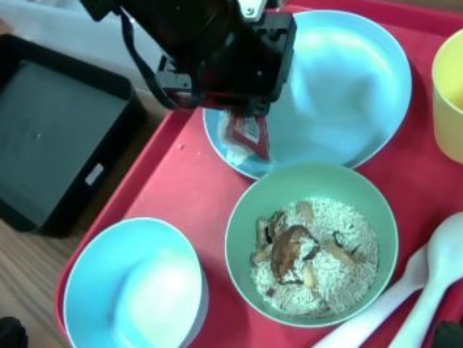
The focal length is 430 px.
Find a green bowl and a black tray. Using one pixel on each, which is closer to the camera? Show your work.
Green bowl: at (314, 179), depth: about 33.0 cm
Black tray: at (26, 134), depth: about 50.4 cm
Depths: 33.0 < 50.4
Answer: green bowl
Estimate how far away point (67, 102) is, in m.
0.505
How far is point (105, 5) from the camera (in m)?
0.221
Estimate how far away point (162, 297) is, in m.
0.361
